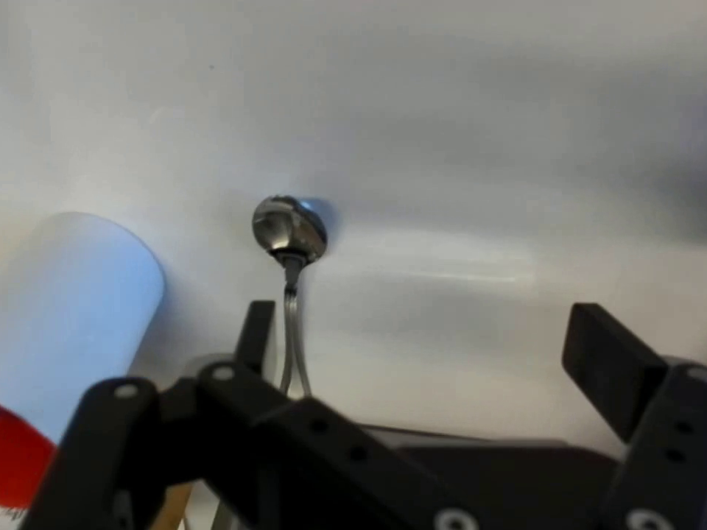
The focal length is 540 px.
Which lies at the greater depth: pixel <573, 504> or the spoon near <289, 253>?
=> Farther: the spoon near <289, 253>
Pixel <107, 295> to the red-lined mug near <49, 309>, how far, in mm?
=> Roughly 32 mm.
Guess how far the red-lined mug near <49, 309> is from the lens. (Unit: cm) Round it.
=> About 22 cm.
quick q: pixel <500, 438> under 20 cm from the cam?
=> no
